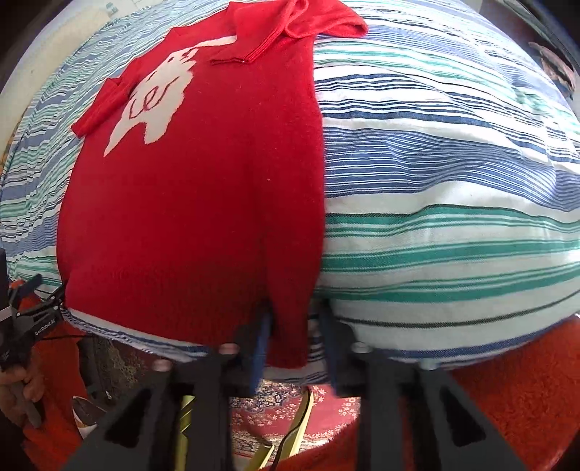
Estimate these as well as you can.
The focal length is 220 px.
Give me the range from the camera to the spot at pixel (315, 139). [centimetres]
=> 12.5
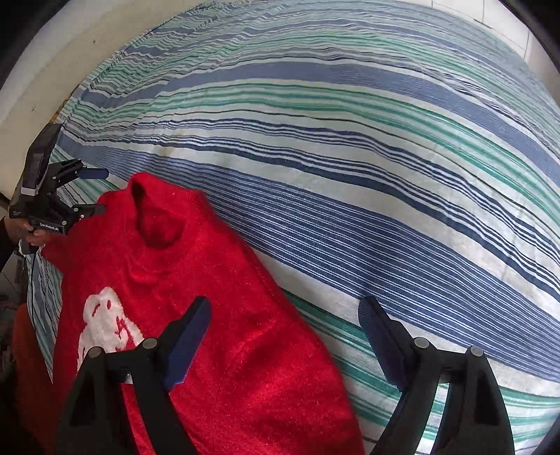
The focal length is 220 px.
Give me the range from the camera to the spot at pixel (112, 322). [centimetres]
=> 16.4
